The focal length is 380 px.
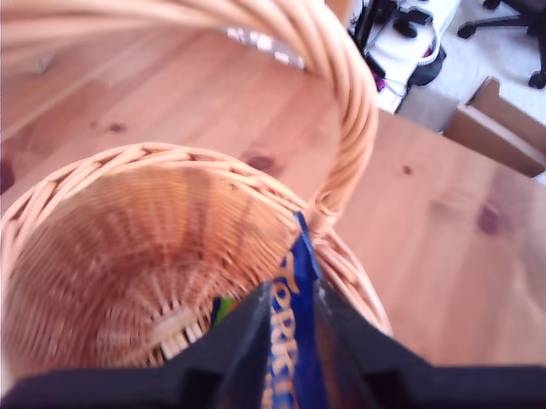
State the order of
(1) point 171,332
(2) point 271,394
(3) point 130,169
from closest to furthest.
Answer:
(2) point 271,394 → (3) point 130,169 → (1) point 171,332

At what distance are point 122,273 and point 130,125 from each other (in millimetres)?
172

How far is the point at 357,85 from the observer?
12.3cm

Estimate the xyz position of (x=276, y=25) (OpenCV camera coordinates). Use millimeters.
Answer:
(-1, -46, 98)

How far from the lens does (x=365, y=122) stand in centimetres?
13.9

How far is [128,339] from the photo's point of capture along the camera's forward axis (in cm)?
27.2

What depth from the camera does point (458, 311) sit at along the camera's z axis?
0.325 meters

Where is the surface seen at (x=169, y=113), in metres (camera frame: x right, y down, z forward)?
(-0.115, -0.100, 0.405)

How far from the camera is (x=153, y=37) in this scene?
473 mm

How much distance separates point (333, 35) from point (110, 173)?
0.160m

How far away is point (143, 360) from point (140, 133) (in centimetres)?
22.0

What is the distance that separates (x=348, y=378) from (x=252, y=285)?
20.9cm

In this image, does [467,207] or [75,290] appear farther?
[467,207]

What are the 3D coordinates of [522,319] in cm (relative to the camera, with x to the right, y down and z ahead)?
(20.6, 9.4, 32.8)

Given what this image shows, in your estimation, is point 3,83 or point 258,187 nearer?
point 258,187

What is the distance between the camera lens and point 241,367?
3.47 inches

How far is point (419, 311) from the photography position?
1.050ft

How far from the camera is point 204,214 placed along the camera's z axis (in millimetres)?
267

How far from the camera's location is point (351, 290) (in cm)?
19.2

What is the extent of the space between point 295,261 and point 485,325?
0.235m

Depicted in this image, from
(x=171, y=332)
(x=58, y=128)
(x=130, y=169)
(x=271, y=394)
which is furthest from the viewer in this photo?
(x=58, y=128)

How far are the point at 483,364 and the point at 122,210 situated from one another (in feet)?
0.956

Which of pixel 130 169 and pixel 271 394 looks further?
pixel 130 169
